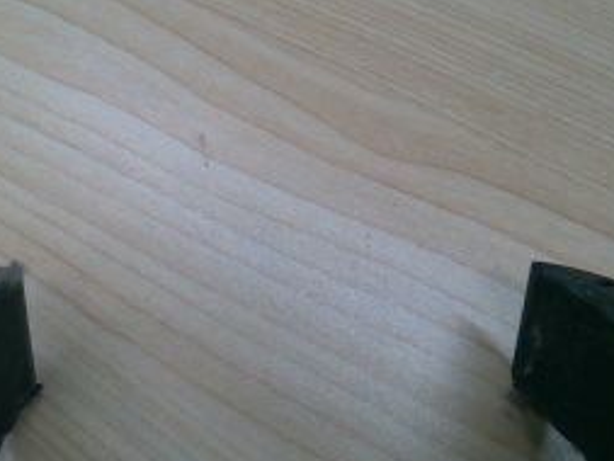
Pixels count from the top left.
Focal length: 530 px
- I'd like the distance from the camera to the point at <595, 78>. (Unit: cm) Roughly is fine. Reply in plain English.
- The point at <595, 78> sits 17 cm from the camera.
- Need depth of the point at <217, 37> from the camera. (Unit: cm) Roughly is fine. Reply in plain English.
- The camera sees the point at <217, 37> at a depth of 16 cm.
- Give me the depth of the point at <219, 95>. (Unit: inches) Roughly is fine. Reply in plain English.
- The camera is separated from the point at <219, 95> by 6 in.
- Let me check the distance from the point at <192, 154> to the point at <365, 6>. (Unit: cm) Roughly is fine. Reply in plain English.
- The estimated distance from the point at <365, 6> to the point at <192, 154> is 8 cm.
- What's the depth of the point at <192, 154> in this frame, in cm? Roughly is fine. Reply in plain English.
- The range from the camera to the point at <192, 154> is 15 cm.
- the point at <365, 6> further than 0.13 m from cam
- yes
